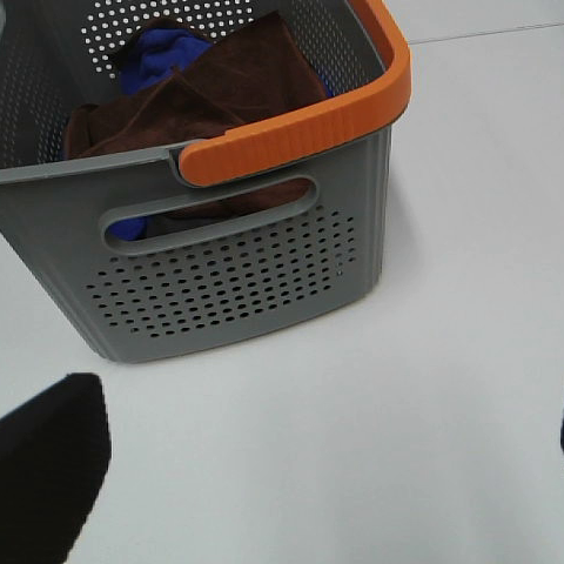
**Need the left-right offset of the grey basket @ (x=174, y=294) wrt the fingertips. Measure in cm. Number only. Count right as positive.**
-9.6

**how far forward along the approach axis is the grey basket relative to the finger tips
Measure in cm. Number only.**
23.3

